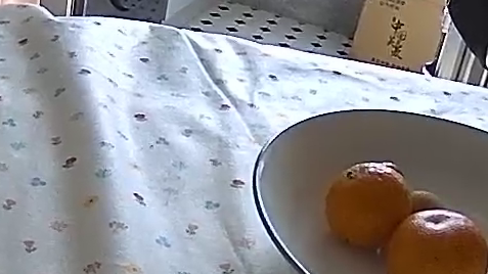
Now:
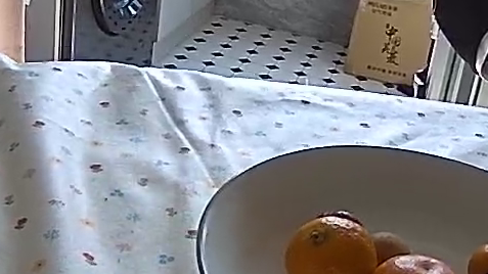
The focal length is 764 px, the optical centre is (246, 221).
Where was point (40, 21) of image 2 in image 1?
out of view
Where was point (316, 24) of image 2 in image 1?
[323, 13]
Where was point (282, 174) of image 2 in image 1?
[327, 129]
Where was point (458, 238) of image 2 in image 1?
out of view
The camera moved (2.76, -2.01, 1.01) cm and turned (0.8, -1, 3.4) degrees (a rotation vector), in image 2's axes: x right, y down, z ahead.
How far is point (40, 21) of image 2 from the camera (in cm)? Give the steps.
In image 1: out of view, so can't triangulate
Estimated depth ≈ 161.1 cm
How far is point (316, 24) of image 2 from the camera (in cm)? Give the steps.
In image 1: (323, 13)
Lens distortion: too large to triangulate
Estimated depth ≈ 283.9 cm
